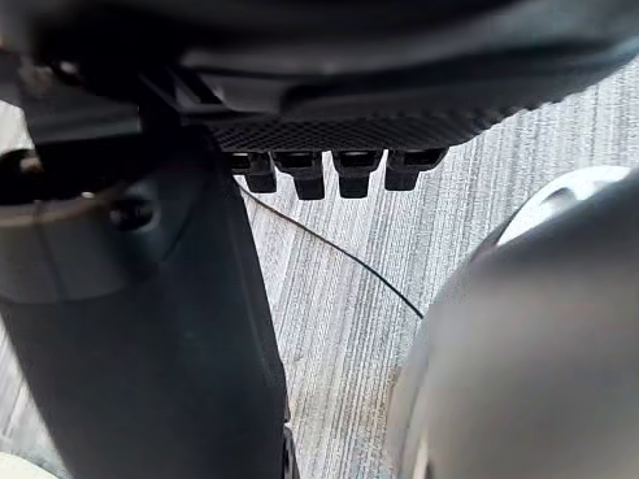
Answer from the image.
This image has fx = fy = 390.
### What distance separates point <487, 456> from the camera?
13.5 cm

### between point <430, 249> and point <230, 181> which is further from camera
Point <430, 249>

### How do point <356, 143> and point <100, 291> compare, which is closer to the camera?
Point <100, 291>

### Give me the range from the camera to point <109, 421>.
4.7 cm

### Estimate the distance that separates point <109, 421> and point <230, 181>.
3.9 cm

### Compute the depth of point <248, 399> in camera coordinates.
6.0 cm

